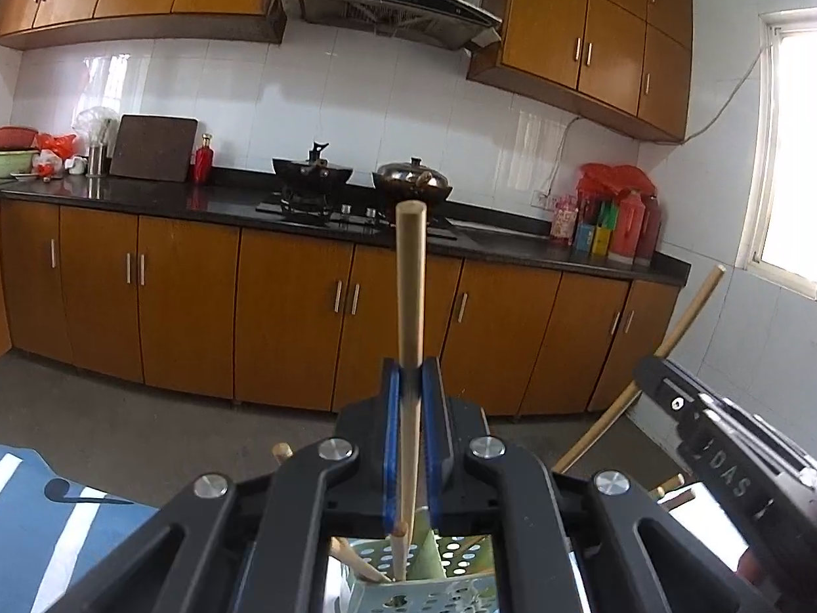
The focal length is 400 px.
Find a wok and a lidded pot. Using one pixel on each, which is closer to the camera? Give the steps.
Wok: pixel (312, 170), depth: about 135.0 cm
Lidded pot: pixel (412, 179), depth: about 149.0 cm
Depths: 135.0 < 149.0
Answer: wok
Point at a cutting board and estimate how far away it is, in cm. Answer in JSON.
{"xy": [154, 147], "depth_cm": 151.3}
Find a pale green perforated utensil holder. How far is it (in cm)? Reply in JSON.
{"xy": [412, 612], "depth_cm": 21.8}
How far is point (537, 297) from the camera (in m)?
1.510
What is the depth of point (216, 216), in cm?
120.3
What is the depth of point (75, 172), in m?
1.406
